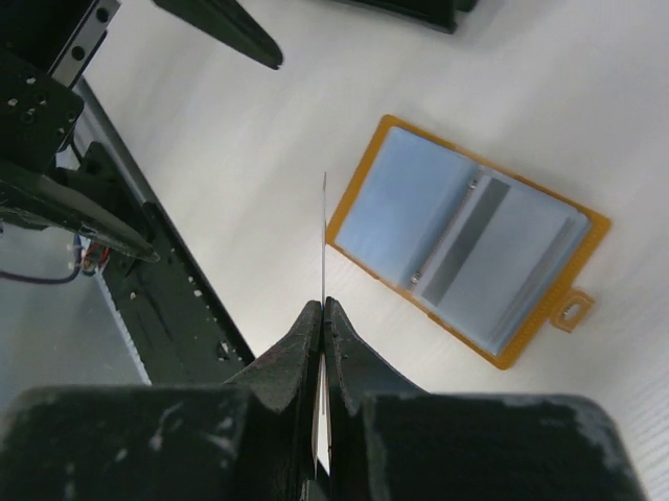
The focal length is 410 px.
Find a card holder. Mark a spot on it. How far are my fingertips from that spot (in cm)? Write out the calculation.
Where the fingertips would meet: at (324, 309), depth ≈ 14.9 cm
Card holder: at (486, 249), depth ≈ 24.4 cm
Forward = object depth - fingertip depth = 24.4 - 14.9 = 9.5 cm
Right of the fingertips ≈ 9.5 cm
Down from the fingertips ≈ -2.3 cm
Distance = √(forward² + right² + down²) = √(9.5² + 9.5² + (-2.3)²) = 13.6 cm
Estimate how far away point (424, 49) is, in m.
0.290
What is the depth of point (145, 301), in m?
0.442
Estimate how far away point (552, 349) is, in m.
0.229
